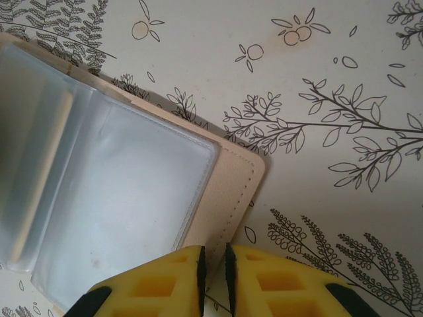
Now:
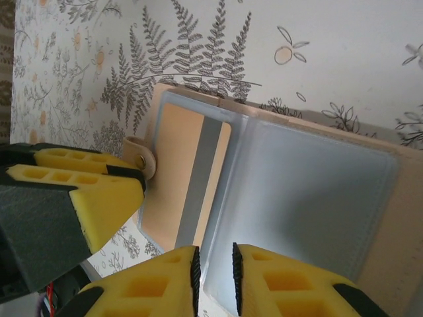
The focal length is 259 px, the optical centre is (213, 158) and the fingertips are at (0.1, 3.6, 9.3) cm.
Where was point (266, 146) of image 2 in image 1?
[107, 125]
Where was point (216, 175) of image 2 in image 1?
[52, 150]
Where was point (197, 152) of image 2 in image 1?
[33, 120]
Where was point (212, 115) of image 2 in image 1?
[53, 81]
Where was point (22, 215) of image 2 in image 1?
out of view
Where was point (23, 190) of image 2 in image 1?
out of view
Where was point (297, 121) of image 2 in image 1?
[139, 103]
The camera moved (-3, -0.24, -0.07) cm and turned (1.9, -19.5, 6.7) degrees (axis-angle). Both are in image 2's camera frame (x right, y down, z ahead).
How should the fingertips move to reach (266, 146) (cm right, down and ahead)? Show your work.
Match in image 1: (107, 125)
Lens distortion: small
With the camera's turn undone = (107, 125) rotated by (-1.9, 19.5, -6.7) degrees = (198, 143)
Parallax in x = 198 − 266 = -68 px
Pixels from centre = 198 − 213 = -15 px
Depth = (focal length × move right − pixels from centre × move ahead) ÷ parallax = (259 × (-3) − (-15) × (-0.07)) ÷ (-68) = (-777 − 1.05) ÷ (-68) = -778.05 ÷ (-68) = 11.4 cm
Right of the camera = (x − centre x) × depth ÷ focal length = (266 − 213) × 11.4 ÷ 259 = 2.3 cm
Down from the camera = (y − centre y) × depth ÷ focal length = (146 − 158) × 11.4 ÷ 259 = -0.5 cm
Offset = (right, down, depth) − fingertips = (2.3, -0.5, 11.4) − (0.1, 3.6, 9.3) = (2.2, -4.1, 2.1) cm
Would the fingertips close on that exact spot? no
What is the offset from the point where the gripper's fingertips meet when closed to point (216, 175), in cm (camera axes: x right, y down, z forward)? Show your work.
Match in image 1: (52, 150)
Lens distortion: small
With the camera's turn undone = (52, 150) rotated by (-1.9, 19.5, -6.7) degrees = (157, 171)
Parallax in x = 157 − 216 = -59 px
Pixels from centre = 157 − 213 = -56 px
Depth = (focal length × move right − pixels from centre × move ahead) ÷ parallax = (259 × (-3) − (-56) × (-0.07)) ÷ (-59) = (-777 − 3.92) ÷ (-59) = -780.92 ÷ (-59) = 13.2 cm
Right of the camera = (x − centre x) × depth ÷ focal length = (216 − 213) × 13.2 ÷ 259 = 0.2 cm
Down from the camera = (y − centre y) × depth ÷ focal length = (175 − 158) × 13.2 ÷ 259 = 0.9 cm
Offset = (right, down, depth) − fingertips = (0.2, 0.9, 13.2) − (0.1, 3.6, 9.3) = (0.1, -2.7, 3.9) cm
Would the fingertips close on that exact spot? no
